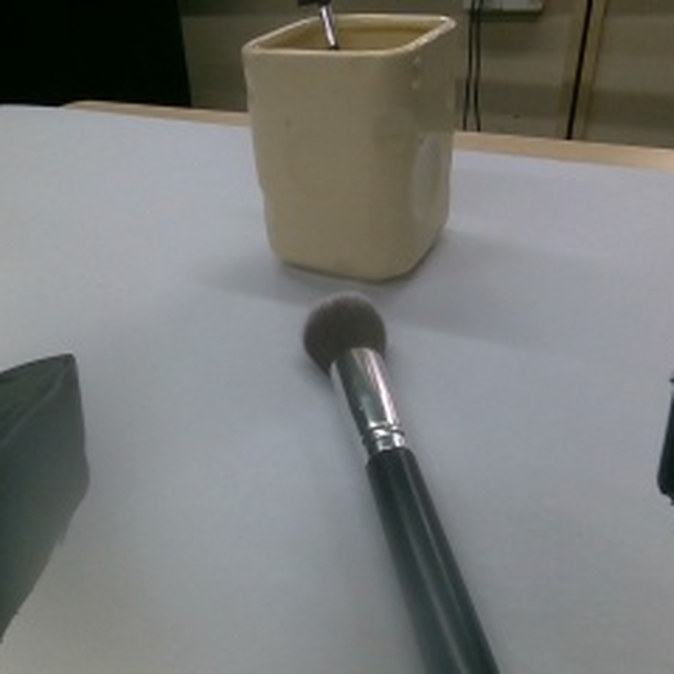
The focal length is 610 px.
As the camera sees it, how much left or right, up or down, and forward or back does the makeup brush at [344, 327] need to travel to get to the cup at [349, 105]?
Options: right 0.3 centimeters, up 9.1 centimeters, forward 0.9 centimeters | right 0.3 centimeters, down 9.1 centimeters, forward 0.9 centimeters
right 0.3 centimeters, up 9.1 centimeters, forward 0.9 centimeters
In the image, is the cup up or down from the metal ferrule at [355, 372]?
Options: down | up
up
Is the metal ferrule narrower than 3.2 centimeters or not?
Options: No | Yes
Yes
